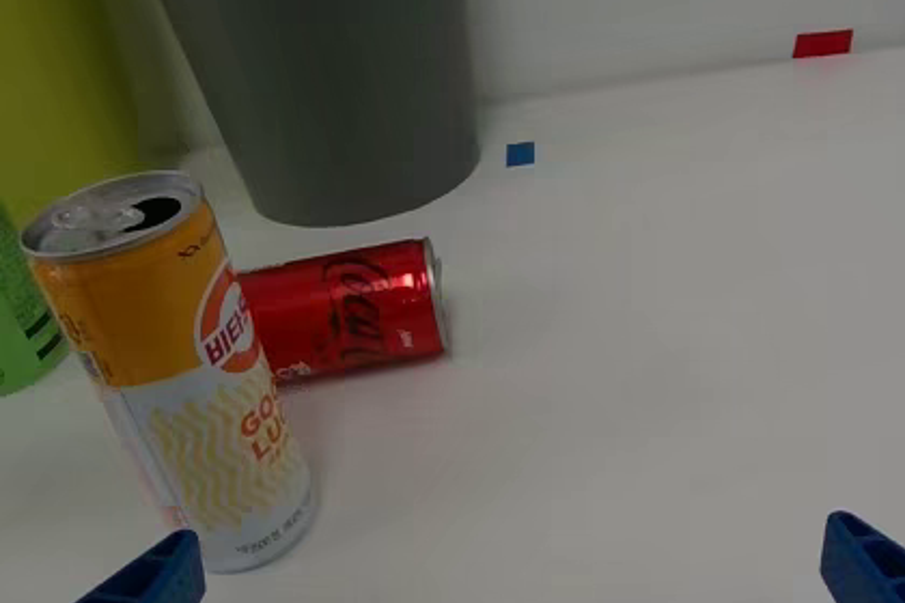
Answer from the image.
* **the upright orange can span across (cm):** 4.9
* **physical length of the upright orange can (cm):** 13.9
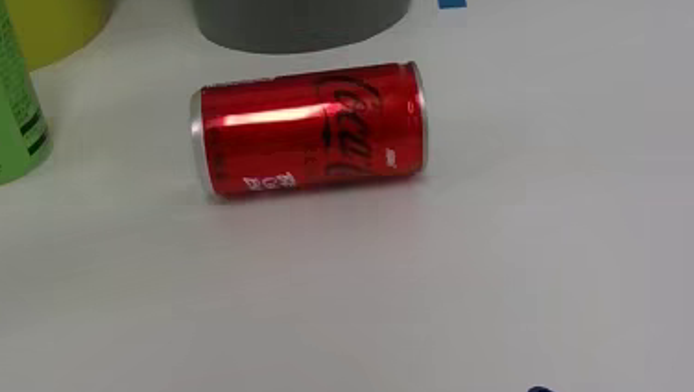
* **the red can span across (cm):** 5.5
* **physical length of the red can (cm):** 10.0
